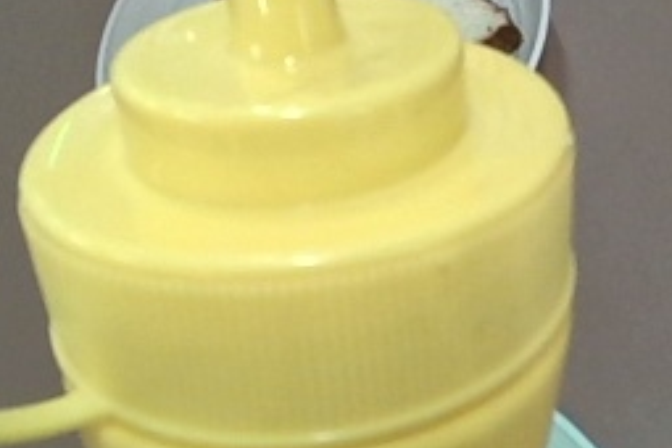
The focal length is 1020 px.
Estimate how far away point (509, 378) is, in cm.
10.4
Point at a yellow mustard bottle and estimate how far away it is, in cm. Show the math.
Location: (299, 227)
Opposite edges: (38, 275), (573, 275)
Size in pixels = 573 − 38 = 535 px
Real size ≈ 5.3 cm
Distance from the camera = focal length × real size ÷ size in pixels = 1020 × 5.3 ÷ 535 = 10.1 cm
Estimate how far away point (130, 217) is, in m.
0.096
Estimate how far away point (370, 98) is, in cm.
9.4
